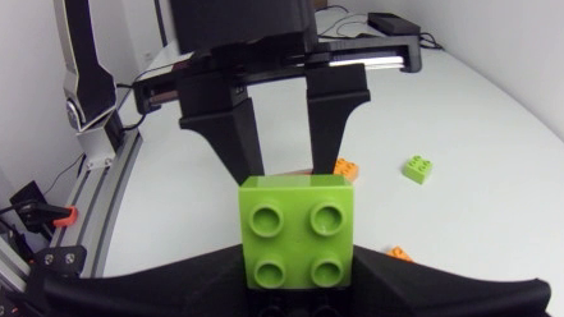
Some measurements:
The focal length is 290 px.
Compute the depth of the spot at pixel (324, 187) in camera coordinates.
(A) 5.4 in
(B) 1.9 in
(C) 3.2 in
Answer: (C) 3.2 in
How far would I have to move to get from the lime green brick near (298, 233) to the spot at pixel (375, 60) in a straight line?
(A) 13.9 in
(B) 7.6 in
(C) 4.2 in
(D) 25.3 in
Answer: (C) 4.2 in
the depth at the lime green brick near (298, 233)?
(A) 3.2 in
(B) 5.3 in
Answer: (A) 3.2 in
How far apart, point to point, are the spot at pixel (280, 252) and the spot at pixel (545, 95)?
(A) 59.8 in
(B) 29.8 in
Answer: (B) 29.8 in
